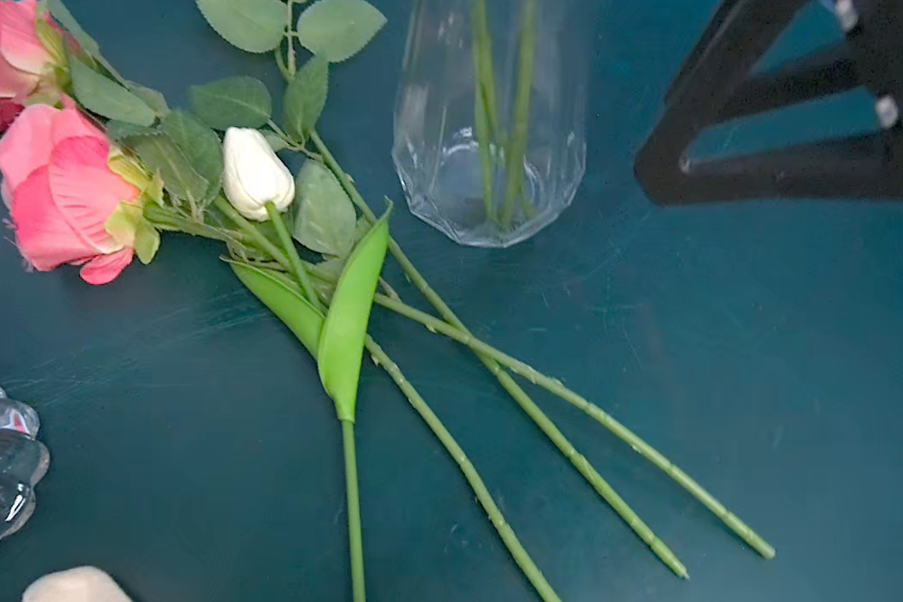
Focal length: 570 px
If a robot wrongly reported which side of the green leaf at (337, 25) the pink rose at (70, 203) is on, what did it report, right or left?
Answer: Right.
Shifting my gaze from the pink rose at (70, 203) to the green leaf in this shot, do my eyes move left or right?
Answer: Right.
